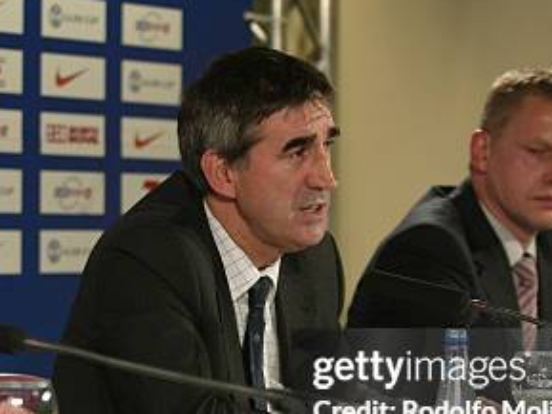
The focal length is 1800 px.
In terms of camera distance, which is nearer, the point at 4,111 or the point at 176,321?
the point at 176,321

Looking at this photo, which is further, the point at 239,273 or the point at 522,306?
the point at 522,306

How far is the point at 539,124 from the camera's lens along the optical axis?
14.3ft

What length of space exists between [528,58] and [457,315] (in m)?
3.10

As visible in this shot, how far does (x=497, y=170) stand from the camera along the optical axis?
14.2 ft

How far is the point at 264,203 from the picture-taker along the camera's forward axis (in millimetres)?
3280

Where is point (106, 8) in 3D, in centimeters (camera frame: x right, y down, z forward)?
(-49, -57, 518)

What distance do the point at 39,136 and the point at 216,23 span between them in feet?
2.56

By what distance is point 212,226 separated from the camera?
3.31m

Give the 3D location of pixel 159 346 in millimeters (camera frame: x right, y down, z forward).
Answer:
(-194, 232, 2979)

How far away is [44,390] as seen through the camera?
1.98 meters

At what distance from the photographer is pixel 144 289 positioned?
3052 millimetres

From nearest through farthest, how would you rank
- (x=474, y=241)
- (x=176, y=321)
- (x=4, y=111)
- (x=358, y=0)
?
(x=176, y=321)
(x=474, y=241)
(x=4, y=111)
(x=358, y=0)

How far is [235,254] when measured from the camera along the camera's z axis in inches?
129

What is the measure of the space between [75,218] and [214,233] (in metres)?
1.88

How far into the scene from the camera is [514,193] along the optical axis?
4274 millimetres

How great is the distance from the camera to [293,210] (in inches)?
130

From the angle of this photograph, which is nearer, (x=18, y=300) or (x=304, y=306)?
(x=304, y=306)

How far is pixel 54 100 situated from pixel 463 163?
71.3 inches

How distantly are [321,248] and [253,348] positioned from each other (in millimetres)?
394

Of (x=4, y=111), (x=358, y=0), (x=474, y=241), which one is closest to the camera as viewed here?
(x=474, y=241)

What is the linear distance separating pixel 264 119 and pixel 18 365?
1.73m

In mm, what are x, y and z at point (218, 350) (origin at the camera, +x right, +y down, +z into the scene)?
(-99, 247, 3097)
